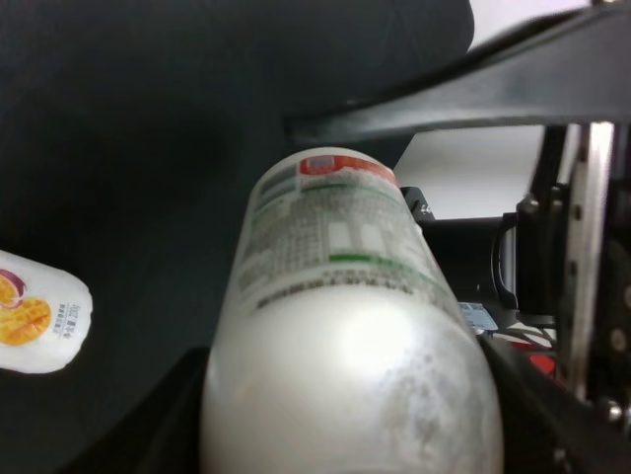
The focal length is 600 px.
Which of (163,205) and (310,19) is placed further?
(310,19)

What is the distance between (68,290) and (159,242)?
0.214 ft

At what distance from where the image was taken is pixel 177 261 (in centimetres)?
30.6

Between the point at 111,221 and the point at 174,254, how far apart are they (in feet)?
0.131

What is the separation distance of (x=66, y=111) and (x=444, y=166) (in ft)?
1.293

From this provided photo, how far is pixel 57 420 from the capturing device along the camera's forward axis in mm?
281

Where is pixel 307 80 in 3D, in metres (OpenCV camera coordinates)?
(-0.008, -0.093, 0.347)

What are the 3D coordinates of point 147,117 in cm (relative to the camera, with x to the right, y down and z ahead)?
(-7.8, -5.6, 27.2)

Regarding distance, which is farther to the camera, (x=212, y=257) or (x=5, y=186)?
(x=212, y=257)

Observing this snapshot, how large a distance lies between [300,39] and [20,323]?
0.208 meters

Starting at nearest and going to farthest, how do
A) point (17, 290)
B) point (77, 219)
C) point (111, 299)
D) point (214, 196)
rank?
1. point (17, 290)
2. point (77, 219)
3. point (111, 299)
4. point (214, 196)

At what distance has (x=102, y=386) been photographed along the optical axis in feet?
0.966

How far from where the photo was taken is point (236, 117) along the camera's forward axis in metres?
0.311

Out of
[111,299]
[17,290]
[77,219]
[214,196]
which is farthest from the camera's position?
[214,196]

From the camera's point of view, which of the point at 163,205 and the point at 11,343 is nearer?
the point at 11,343

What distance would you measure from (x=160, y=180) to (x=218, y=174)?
3.5 centimetres

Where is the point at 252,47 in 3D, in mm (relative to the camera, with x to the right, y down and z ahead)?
(-35, -99, 309)

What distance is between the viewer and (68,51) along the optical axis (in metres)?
0.239

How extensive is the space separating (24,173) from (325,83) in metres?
0.184

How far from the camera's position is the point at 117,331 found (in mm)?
292

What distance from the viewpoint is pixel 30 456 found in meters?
0.278

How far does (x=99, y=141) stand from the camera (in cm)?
25.8

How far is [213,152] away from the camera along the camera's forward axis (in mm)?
305
